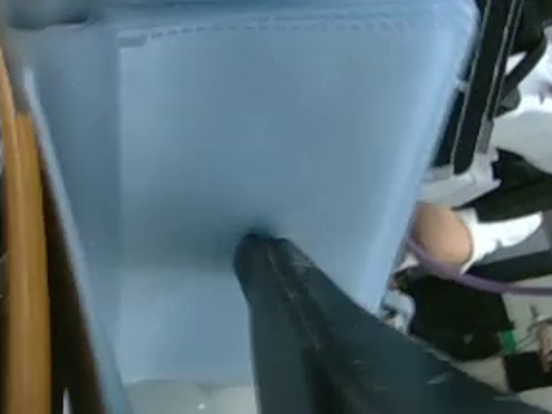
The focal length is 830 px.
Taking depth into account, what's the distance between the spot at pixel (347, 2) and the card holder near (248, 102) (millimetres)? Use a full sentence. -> distance from the spot at pixel (347, 2) to the card holder near (248, 102) is roughly 20 mm
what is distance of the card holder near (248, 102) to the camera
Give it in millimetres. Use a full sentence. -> The distance between the lens and the card holder near (248, 102) is 120 mm.
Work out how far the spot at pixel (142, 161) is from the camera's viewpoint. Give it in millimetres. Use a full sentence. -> In camera coordinates, the spot at pixel (142, 161) has a depth of 120 mm.
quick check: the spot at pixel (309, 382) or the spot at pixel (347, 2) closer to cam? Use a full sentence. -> In this photo, of the spot at pixel (309, 382) and the spot at pixel (347, 2), the one closer to the camera is the spot at pixel (309, 382).
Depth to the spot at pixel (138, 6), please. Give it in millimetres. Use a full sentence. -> The spot at pixel (138, 6) has a depth from the camera of 106 mm.
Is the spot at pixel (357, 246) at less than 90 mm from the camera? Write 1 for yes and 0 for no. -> 0
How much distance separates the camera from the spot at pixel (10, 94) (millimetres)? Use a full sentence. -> The spot at pixel (10, 94) is at a depth of 106 mm.
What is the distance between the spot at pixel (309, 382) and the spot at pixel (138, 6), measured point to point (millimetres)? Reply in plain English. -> Straight-line distance, the spot at pixel (309, 382) to the spot at pixel (138, 6): 52 mm.
